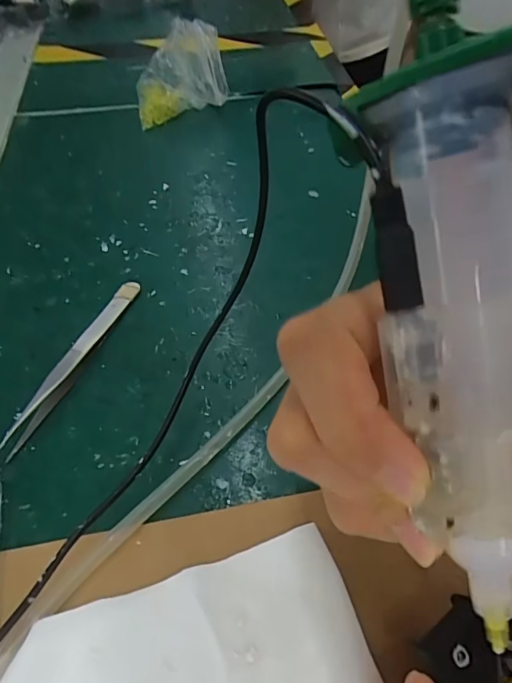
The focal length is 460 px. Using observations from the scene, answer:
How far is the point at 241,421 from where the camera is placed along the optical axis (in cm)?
20.9

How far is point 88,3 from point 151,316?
0.491 metres

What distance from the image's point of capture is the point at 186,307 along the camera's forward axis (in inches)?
10.27

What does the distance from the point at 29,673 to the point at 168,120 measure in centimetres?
38.1

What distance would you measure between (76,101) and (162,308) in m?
0.264

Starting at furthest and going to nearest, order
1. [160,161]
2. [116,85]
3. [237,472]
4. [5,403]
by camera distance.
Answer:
[116,85] > [160,161] > [5,403] > [237,472]

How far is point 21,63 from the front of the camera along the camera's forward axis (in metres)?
0.452

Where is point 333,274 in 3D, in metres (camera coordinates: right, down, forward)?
(0.046, -0.040, 0.276)

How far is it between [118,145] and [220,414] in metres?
0.261

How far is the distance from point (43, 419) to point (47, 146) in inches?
9.94

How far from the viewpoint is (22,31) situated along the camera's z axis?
0.492 metres

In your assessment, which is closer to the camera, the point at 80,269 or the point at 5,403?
the point at 5,403

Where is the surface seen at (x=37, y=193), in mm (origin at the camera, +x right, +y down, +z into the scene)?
(-155, -104, 325)

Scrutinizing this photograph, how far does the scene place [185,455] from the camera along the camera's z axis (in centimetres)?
20.5

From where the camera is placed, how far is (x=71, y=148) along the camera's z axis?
0.366 metres

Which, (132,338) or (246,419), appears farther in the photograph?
(132,338)

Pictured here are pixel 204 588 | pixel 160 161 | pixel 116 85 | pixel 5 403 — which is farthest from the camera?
pixel 116 85

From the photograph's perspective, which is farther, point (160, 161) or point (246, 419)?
point (160, 161)

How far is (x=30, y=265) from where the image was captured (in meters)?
0.283

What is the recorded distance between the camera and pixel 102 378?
23.1 cm

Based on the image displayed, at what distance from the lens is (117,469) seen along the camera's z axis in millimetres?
201

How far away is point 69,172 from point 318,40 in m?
0.310

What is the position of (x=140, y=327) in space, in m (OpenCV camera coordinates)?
(-0.063, -0.007, 0.251)
